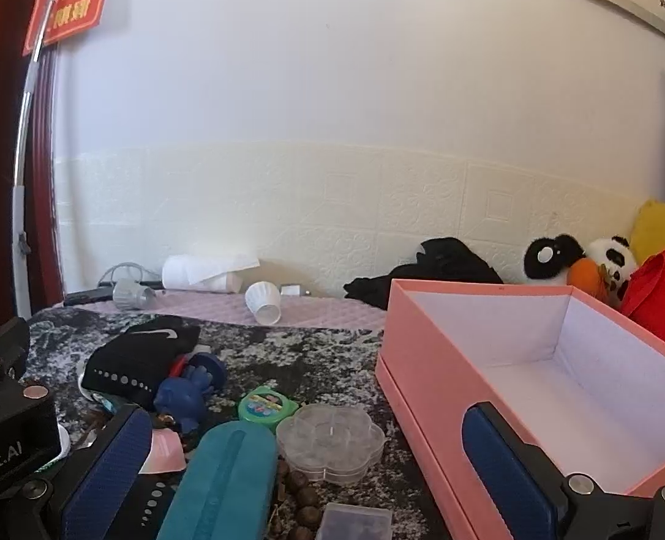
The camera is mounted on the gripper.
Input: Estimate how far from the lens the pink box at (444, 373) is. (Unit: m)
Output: Roughly 0.29 m from the viewpoint.
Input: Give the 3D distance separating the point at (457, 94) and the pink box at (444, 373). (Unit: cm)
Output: I get 64 cm.
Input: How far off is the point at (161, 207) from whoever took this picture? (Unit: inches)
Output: Maybe 31 in.
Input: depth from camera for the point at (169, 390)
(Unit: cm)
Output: Maybe 35 cm.
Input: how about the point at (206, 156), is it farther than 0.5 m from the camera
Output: Yes.
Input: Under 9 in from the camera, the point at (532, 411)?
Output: No.
